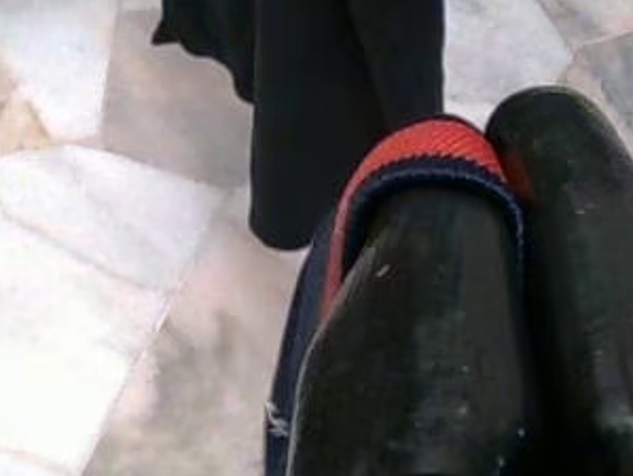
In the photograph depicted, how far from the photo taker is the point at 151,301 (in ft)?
2.683

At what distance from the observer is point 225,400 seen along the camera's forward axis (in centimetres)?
76.7

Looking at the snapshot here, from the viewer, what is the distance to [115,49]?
96.9 centimetres

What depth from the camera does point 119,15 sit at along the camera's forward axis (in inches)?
39.11

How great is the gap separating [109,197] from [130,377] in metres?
0.194

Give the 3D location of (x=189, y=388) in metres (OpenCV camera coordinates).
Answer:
(-0.110, 0.133, 0.773)

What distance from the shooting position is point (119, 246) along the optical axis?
33.36 inches

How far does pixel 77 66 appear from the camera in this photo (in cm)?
95.8

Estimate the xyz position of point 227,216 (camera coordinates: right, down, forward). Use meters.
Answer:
(-0.086, -0.021, 0.860)

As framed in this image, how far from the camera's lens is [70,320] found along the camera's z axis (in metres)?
0.810

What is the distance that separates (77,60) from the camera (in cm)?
96.3

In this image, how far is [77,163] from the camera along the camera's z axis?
89.6cm

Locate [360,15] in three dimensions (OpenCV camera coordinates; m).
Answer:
(0.021, -0.102, 0.392)

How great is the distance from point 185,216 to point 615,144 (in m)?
0.776
